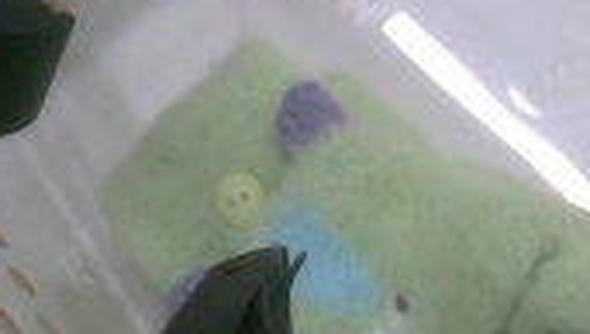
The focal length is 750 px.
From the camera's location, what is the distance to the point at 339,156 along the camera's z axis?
147 millimetres

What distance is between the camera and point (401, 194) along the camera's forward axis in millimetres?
141

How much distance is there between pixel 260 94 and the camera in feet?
0.545

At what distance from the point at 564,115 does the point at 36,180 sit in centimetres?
14.6

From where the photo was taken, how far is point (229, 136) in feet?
0.546

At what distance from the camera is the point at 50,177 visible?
22.4 centimetres

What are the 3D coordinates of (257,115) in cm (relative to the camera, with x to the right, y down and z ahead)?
(-0.7, -1.1, 16.5)

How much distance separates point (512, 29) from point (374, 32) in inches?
1.49

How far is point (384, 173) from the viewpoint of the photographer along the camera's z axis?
0.144 metres

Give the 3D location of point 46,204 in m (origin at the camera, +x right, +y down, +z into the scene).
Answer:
(-0.067, 0.011, 0.220)

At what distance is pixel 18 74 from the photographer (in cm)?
10.5

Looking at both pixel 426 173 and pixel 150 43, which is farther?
pixel 150 43

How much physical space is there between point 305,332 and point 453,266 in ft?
0.109

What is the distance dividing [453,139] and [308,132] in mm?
58

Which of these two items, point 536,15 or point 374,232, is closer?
point 374,232

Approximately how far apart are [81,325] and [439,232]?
108 mm

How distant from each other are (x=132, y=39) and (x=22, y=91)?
129 mm

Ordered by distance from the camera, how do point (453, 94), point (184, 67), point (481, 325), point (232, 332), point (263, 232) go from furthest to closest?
1. point (184, 67)
2. point (453, 94)
3. point (263, 232)
4. point (481, 325)
5. point (232, 332)

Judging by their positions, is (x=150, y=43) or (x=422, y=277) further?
(x=150, y=43)

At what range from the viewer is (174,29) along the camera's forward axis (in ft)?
0.760

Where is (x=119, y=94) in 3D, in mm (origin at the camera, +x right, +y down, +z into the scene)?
(-49, -20, 229)

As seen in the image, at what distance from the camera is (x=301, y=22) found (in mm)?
220

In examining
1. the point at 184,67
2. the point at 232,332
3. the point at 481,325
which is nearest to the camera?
the point at 232,332
